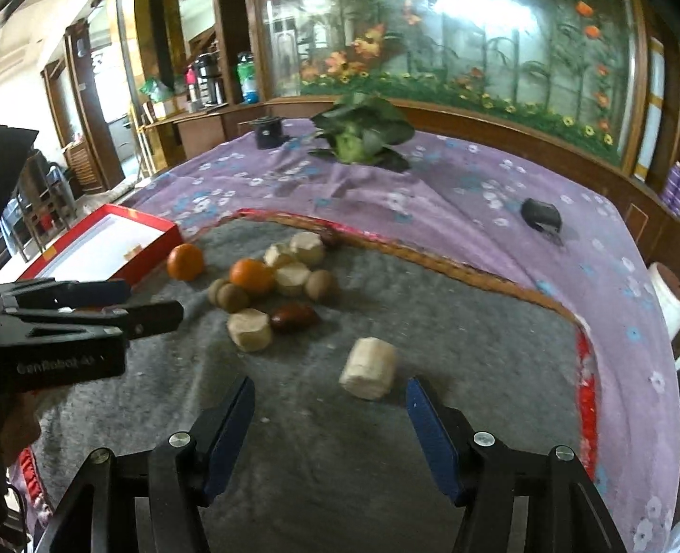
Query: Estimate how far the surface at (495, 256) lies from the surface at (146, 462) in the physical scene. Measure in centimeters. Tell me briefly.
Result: 29.4 centimeters
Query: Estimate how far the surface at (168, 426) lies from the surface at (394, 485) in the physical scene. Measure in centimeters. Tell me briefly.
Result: 14.1 centimeters
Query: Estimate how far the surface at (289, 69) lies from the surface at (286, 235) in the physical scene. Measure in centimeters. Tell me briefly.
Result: 142.9 centimeters
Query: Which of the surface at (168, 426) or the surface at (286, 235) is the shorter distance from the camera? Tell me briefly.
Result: the surface at (168, 426)
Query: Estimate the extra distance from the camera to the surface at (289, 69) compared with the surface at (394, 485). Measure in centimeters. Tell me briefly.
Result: Estimated 111.6 centimeters.
